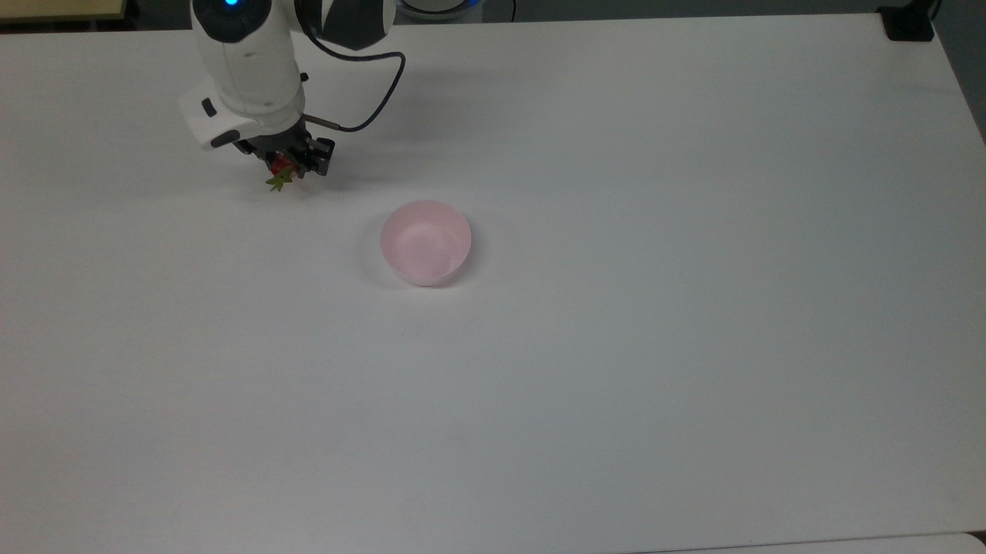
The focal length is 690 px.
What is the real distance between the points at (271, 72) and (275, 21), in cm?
5.3
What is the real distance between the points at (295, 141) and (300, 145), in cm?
1.9
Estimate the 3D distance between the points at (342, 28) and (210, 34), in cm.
13.2
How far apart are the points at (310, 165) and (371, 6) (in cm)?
27.2
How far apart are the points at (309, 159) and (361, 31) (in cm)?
25.4
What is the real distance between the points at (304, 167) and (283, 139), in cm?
10.9
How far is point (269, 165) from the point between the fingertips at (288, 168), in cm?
2.9
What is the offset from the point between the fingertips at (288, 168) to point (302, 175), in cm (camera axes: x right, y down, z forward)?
2.3, 1.2, -1.5
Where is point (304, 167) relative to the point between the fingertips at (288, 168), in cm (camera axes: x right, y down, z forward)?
3.4, 0.6, -4.3
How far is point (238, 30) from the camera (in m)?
0.601
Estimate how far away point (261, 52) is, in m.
0.623
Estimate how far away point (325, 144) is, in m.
0.855
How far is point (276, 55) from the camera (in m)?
0.642
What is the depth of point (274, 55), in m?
0.638
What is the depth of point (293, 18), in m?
0.682
